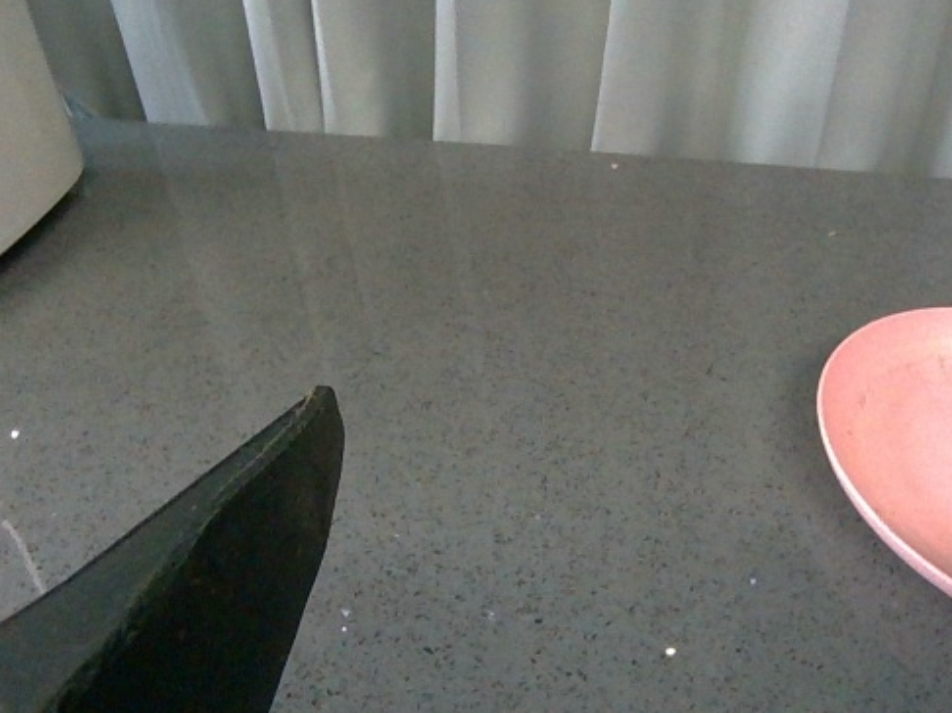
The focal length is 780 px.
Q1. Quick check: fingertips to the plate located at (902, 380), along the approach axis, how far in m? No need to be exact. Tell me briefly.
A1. The plate located at (902, 380): 0.29 m.

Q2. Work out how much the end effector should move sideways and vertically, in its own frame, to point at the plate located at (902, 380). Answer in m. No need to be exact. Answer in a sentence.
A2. The gripper should go 0.18 m right and 0.23 m down.

